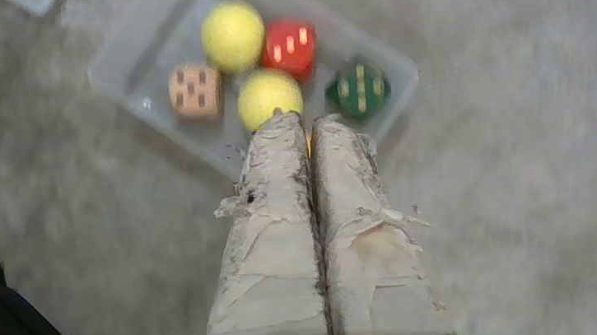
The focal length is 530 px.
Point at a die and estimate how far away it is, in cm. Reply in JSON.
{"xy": [195, 97], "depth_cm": 51.7}
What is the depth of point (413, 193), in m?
0.559
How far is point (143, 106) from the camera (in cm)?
57.0
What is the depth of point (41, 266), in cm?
57.3
